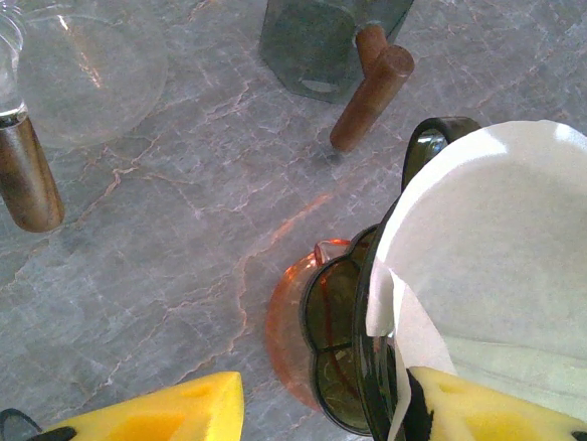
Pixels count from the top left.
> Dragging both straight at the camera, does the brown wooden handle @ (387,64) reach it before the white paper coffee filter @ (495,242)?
No.
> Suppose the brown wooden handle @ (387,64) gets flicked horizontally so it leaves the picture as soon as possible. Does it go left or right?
Right.
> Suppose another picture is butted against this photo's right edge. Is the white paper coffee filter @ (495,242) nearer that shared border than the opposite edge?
Yes.
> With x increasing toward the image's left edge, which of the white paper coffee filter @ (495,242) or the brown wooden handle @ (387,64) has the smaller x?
The white paper coffee filter.
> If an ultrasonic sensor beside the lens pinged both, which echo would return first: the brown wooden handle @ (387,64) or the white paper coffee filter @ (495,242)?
The white paper coffee filter.
